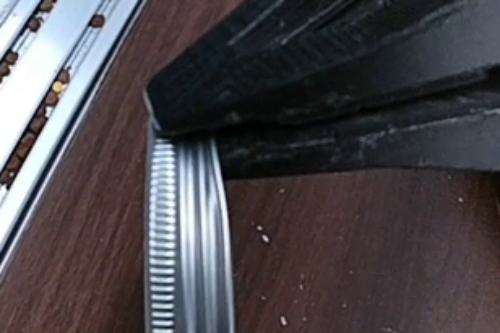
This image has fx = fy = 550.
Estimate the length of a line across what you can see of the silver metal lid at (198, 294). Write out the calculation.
Real size ~ 1.3 cm
Opposite edges: (147, 297), (233, 293)
Size in pixels = sqrt((233 - 147)**2 + (297 - 293)**2) = 86 px
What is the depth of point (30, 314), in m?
0.242
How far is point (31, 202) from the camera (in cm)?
26.2
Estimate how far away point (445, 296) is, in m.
0.356
